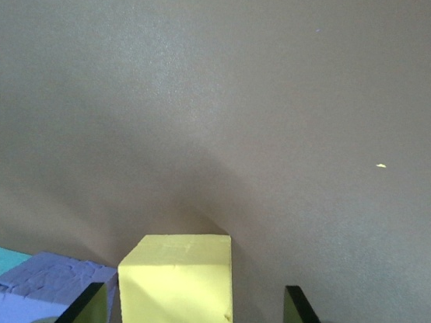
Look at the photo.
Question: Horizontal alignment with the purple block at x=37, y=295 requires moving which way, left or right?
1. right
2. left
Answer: 2. left

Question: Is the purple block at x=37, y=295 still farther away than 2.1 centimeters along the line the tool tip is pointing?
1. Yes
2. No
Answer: 2. No

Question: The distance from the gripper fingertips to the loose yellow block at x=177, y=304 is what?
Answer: 1.0 centimeters

